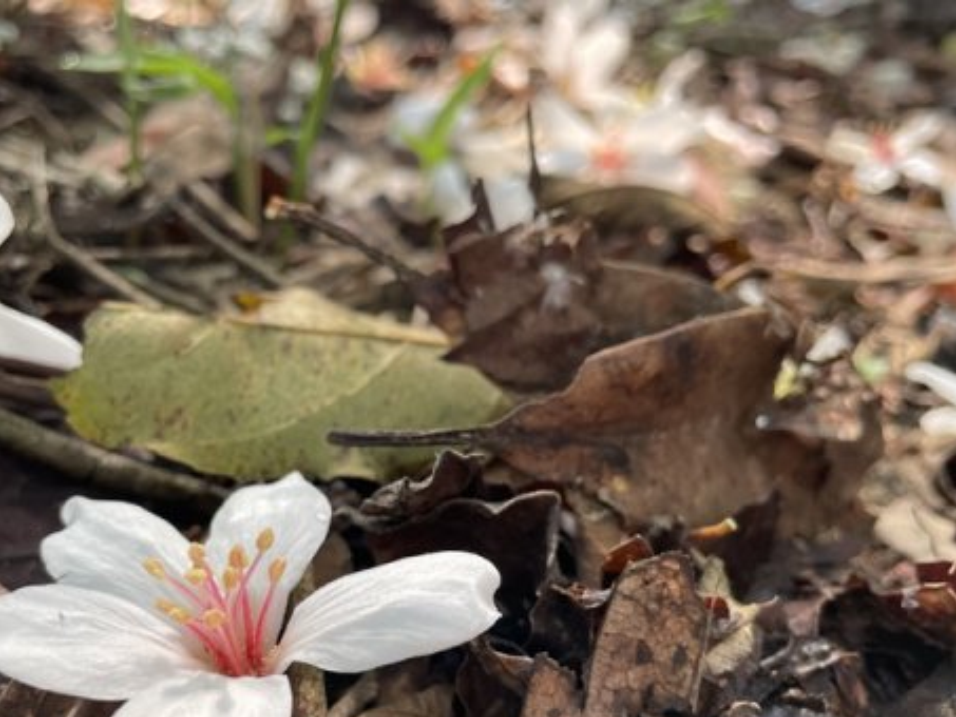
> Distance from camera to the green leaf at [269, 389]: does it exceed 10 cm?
yes
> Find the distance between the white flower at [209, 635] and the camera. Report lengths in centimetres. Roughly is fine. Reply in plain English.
15 cm or so.
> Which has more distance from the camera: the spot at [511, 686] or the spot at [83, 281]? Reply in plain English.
The spot at [83, 281] is more distant.
